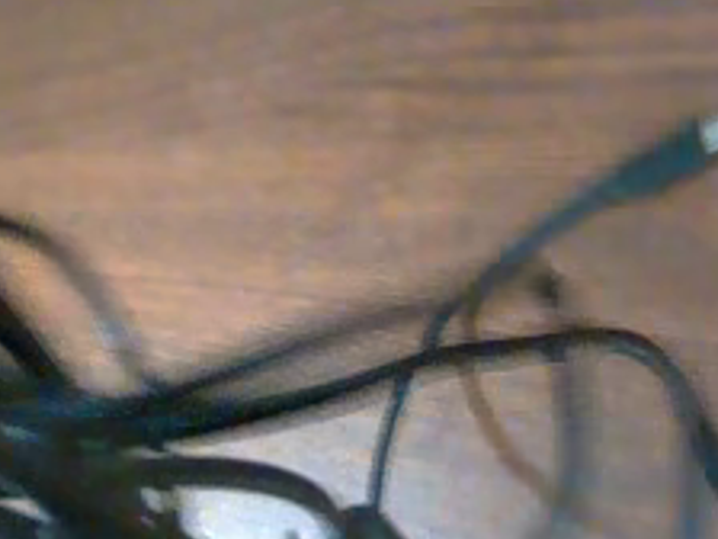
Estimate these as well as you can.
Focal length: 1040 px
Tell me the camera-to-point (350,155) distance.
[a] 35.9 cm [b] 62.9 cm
[a]
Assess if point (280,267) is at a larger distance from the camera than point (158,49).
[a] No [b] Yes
[a]
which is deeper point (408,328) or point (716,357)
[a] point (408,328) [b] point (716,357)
[a]
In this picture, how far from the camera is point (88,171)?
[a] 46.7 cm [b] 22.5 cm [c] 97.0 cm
[a]
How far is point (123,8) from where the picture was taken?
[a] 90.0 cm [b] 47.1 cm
[b]
